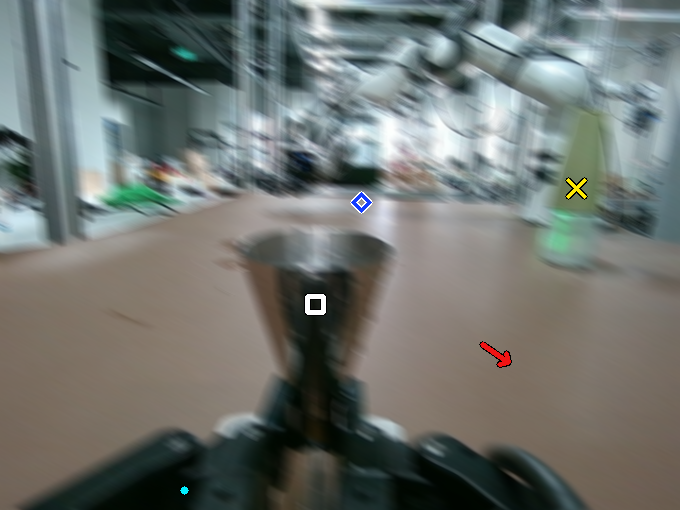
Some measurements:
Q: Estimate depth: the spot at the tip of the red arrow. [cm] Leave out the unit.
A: 31.4
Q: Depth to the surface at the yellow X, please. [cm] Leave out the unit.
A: 60.2
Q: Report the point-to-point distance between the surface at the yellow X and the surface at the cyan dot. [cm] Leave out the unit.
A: 64.9
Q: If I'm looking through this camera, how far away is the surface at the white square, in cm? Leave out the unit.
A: 10.8
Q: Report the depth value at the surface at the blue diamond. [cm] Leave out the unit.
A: 153.9
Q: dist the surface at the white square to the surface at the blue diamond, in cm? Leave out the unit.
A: 145.1
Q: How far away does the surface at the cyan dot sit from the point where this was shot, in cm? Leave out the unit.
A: 10.6
